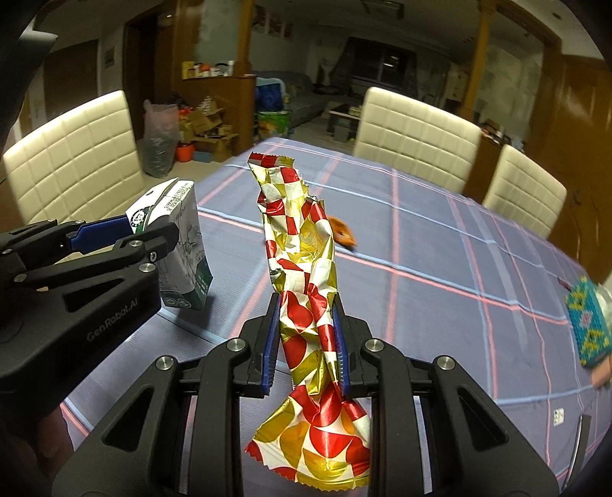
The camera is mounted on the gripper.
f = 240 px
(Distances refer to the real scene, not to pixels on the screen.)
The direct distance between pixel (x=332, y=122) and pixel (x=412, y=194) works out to 308cm.
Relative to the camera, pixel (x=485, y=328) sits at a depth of 24cm.
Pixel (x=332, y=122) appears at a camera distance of 306cm.
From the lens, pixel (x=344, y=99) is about 453cm away.
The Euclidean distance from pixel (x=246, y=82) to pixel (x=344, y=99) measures 354cm.
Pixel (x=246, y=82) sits 178cm from the camera.
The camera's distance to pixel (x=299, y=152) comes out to 56cm.
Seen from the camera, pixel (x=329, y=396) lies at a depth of 8cm.
